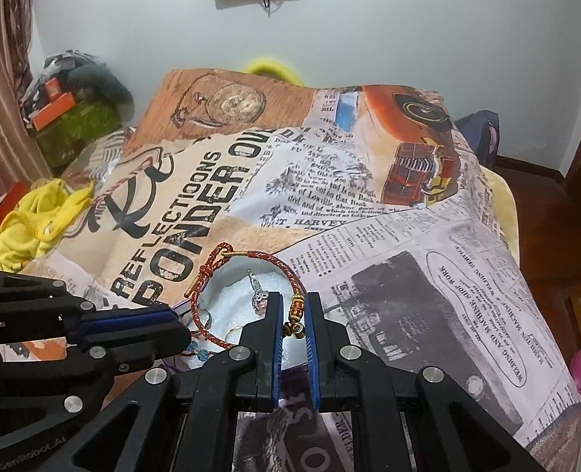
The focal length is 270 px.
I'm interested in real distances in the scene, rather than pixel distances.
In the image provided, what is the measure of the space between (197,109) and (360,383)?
570mm

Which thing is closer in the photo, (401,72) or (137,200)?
(137,200)

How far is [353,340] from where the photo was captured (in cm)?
16.2

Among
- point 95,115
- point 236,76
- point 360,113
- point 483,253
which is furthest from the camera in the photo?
point 95,115

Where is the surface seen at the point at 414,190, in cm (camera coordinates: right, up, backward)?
(15.5, 5.6, -30.5)

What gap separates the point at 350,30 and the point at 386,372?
1.384 meters

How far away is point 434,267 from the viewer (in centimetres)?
19.3

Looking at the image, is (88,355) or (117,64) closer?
(88,355)

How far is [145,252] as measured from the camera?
0.757 feet

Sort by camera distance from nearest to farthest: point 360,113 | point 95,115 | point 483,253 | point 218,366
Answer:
point 218,366, point 483,253, point 360,113, point 95,115

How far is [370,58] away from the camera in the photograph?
1.061 metres

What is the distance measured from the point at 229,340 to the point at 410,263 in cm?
14.6

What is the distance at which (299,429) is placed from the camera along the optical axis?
0.120 metres

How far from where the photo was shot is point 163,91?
559mm

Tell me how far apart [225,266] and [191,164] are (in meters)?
0.194

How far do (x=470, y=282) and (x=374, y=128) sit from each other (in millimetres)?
410

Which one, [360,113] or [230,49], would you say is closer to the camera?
[360,113]

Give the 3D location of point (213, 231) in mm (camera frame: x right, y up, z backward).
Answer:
(-72, 4, -244)

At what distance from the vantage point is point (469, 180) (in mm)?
323

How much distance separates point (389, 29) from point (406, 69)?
228mm

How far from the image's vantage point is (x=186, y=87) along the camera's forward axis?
1.777 feet

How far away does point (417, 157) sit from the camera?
36.2 centimetres

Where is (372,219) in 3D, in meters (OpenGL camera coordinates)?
(0.077, 0.015, -0.246)
